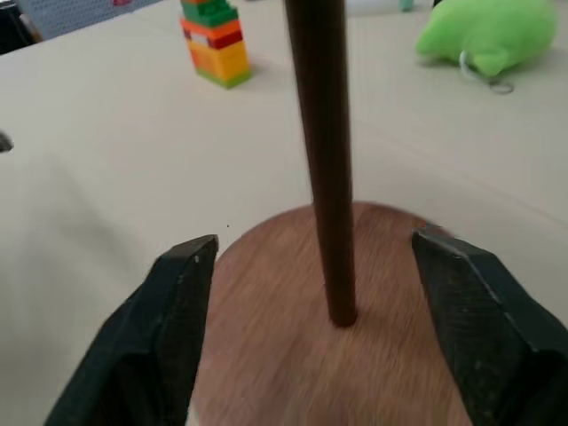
**Question:** Tell me how far into the scene the spot at (x=186, y=50) sits, measured from the camera. A rough figure will do.
**Answer:** Roughly 17 inches.

**Question:** What's the distance from my viewpoint to the spot at (x=79, y=181)? A rough figure will do.
**Answer:** Its depth is about 11 inches.

**Question:** What is the distance between the camera and the spot at (x=477, y=357)? A rough figure will do.
**Answer:** 3 inches.

**Question:** What depth would a depth sensor at the camera report for the spot at (x=59, y=169)? A rough figure will do.
**Answer:** Depth: 11 inches.

**Question:** I'd like the distance from the camera to the spot at (x=186, y=32). A rough figure will do.
**Answer:** The camera is 14 inches from the spot at (x=186, y=32).

**Question:** What is the distance between the camera and the spot at (x=380, y=241)? A rough figure will do.
**Answer:** Approximately 7 inches.

**Question:** Between the spot at (x=186, y=32) and the spot at (x=477, y=357), how far is it? A rough figure will do.
**Answer:** Best guess: 15 inches.

